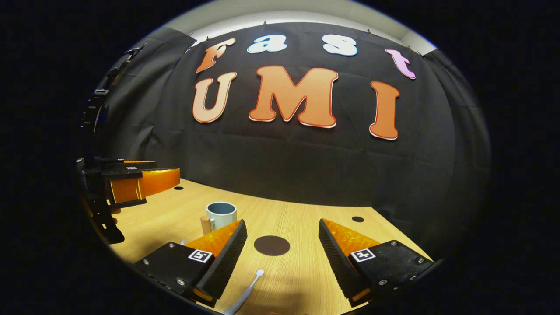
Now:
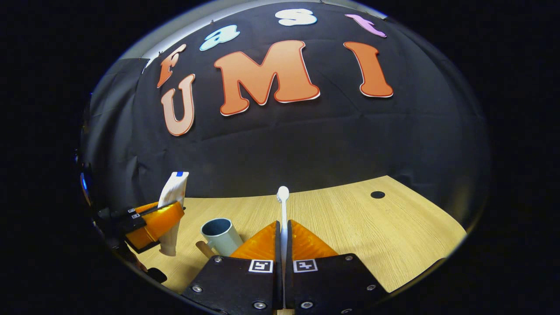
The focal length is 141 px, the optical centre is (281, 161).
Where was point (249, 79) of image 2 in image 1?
[282, 95]
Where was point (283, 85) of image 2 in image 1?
[308, 110]
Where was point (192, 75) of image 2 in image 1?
[234, 73]
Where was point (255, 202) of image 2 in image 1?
[250, 200]
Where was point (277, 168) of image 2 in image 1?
[279, 177]
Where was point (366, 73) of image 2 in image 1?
[380, 114]
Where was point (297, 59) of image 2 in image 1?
[327, 89]
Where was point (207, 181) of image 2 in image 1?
[212, 171]
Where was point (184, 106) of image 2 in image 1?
[217, 98]
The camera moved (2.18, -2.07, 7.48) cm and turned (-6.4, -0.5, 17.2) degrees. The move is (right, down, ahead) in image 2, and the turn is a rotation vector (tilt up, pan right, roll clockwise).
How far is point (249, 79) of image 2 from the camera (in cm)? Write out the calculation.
In image 1: (282, 95)
Lens distortion: too large to triangulate
Depth by eye ≈ 40.1 cm
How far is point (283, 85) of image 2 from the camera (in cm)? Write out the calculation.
In image 1: (308, 110)
Lens distortion: too large to triangulate
Depth by eye ≈ 39.5 cm
